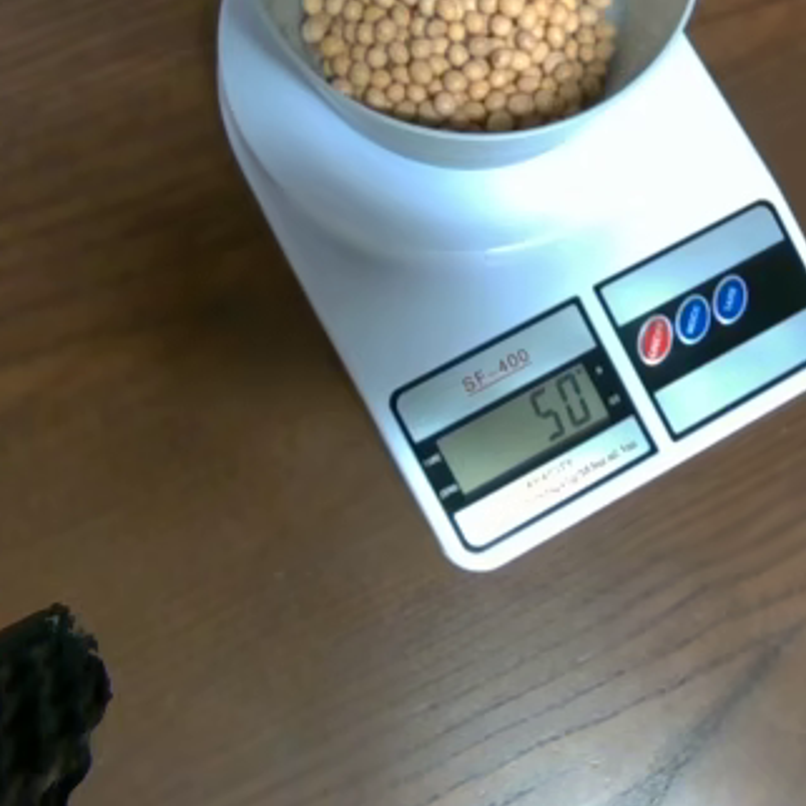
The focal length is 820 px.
Prompt: In the picture, is moving to the display located at (548, 418) from the centre a move away from or towards the left edge?
1: away from
2: towards
Response: 1: away from

Prompt: Suppose someone pokes the display located at (548, 418) so it slides left in the picture; does it go toward the centre or away from the centre of the frame?
1: toward the centre
2: away from the centre
Response: 1: toward the centre

